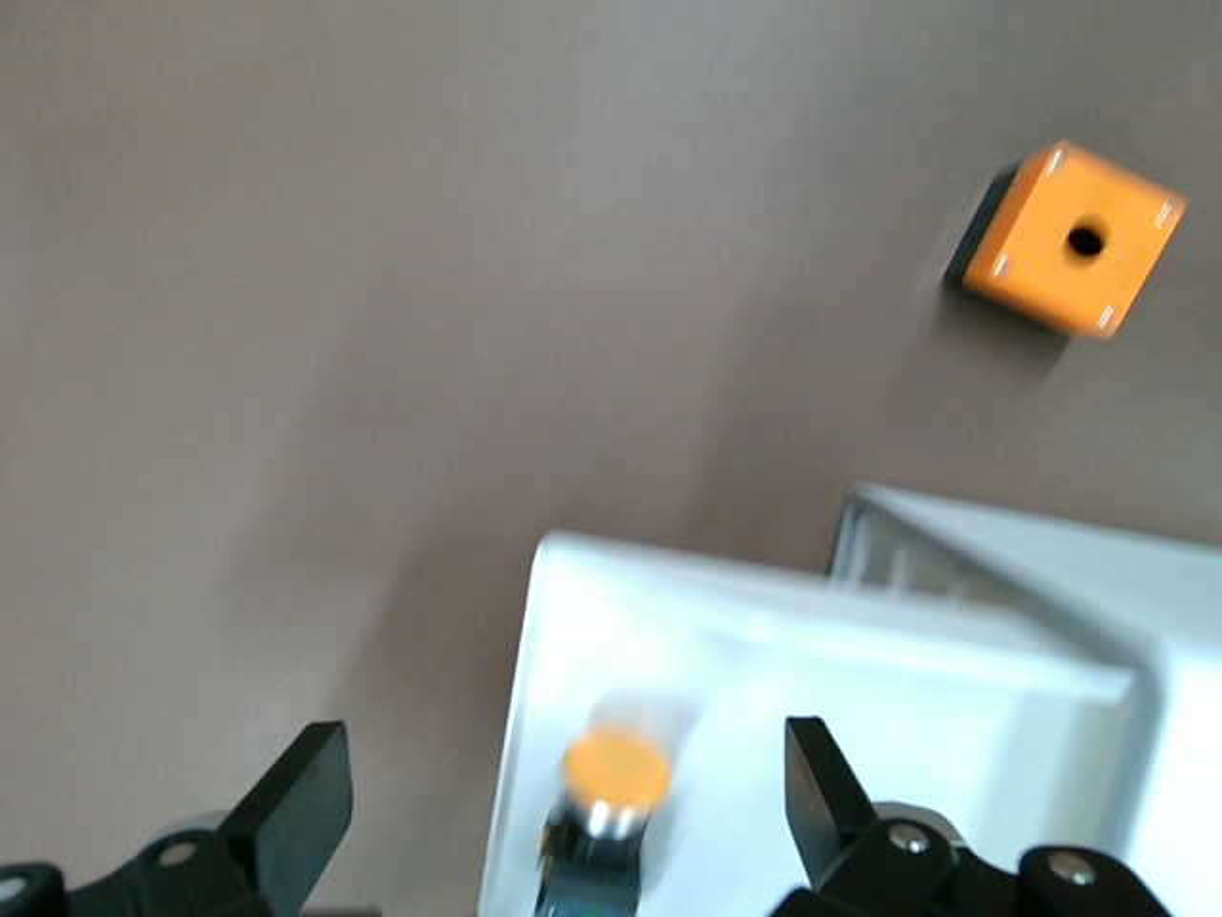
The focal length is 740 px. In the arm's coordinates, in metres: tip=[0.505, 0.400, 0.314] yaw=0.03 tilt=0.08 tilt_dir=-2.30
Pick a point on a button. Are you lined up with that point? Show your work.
Button: pixel (615, 770)
Going straight down, the gripper lands at: (596, 591)
Gap right in the image ≈ 0.006 m
Gap up in the image ≈ -0.063 m
Image right, in the arm's axes = (cos(yaw), sin(yaw)) = (cos(0.03), sin(0.03)) = (1.000, 0.030)
Image up, in the arm's axes = (-sin(yaw), cos(yaw)) = (-0.030, 1.000)
Move = gap right × image right + gap up × image up = 0.006 × (1.000, 0.030) + (-0.063) × (-0.030, 1.000) = (0.008, -0.063) m
Goal = tip + move = (0.505, 0.400) + (0.008, -0.063) = (0.513, 0.337) m
Distance to move = √(0.008² + (-0.063)²) = 0.064 m
Lined up (within 0.02 m)? 0.064 ≥ 0.02, so no
